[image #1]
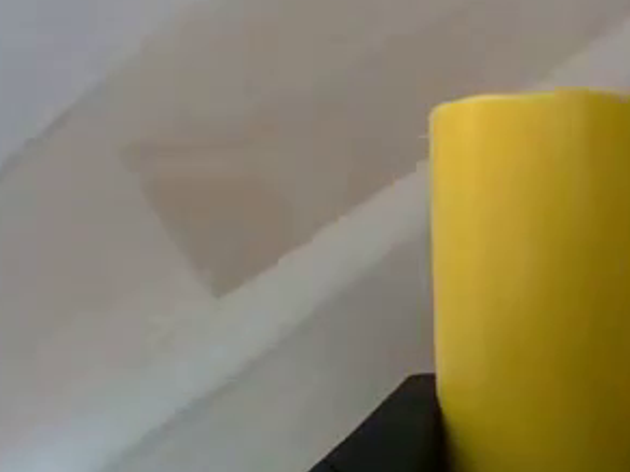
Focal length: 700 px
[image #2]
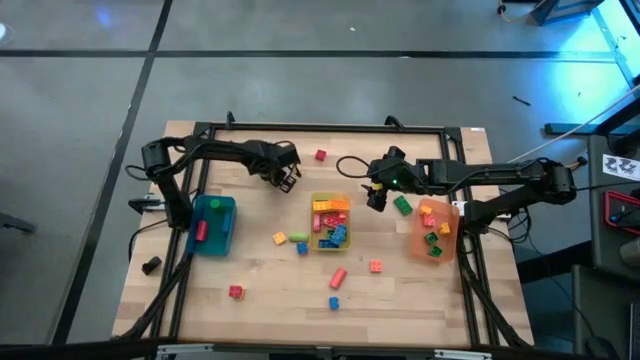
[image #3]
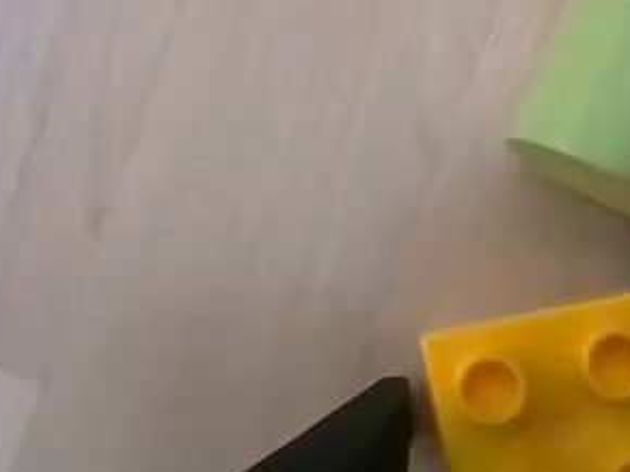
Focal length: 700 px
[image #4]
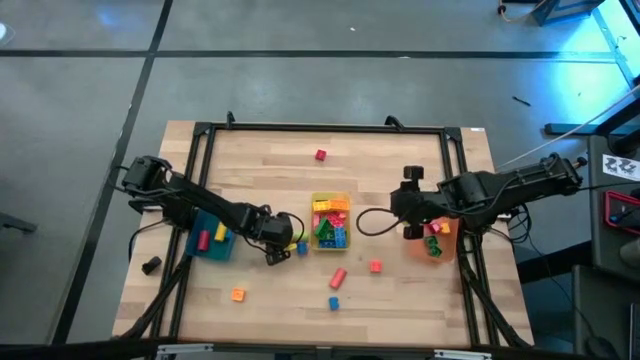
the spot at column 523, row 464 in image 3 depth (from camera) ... 83 millimeters
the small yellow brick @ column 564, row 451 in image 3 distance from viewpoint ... 82 millimeters
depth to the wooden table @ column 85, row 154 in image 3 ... 120 millimeters
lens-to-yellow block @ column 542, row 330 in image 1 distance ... 80 millimeters
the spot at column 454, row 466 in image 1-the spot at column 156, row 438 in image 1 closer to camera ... the spot at column 454, row 466 in image 1
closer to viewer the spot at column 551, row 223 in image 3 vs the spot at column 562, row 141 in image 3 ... the spot at column 562, row 141 in image 3
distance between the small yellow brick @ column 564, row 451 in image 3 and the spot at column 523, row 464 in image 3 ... 5 millimeters
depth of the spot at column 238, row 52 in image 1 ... 135 millimeters
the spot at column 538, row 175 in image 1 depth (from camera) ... 80 millimeters
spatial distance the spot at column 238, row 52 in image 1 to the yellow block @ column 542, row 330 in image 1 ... 81 millimeters
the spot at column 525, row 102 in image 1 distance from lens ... 82 millimeters
